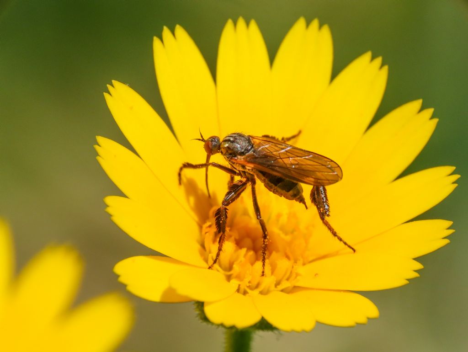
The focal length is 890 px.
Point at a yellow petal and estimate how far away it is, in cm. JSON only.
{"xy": [384, 207], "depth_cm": 5.5}
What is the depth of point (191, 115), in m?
0.058
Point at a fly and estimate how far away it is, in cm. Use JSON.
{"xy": [272, 174], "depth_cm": 5.4}
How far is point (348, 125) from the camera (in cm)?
5.9
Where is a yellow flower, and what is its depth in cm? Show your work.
Pixel: (290, 226)
Edges: (99, 139), (450, 232)
Size in the image = sqrt((450 - 99)^2 + (232 - 139)^2) = 363 px
Physical size: about 2.3 cm
Distance from the camera = focal length * physical size / size in the image = 890 * 2.3 / 363 = 5.6 cm
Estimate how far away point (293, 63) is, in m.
0.060
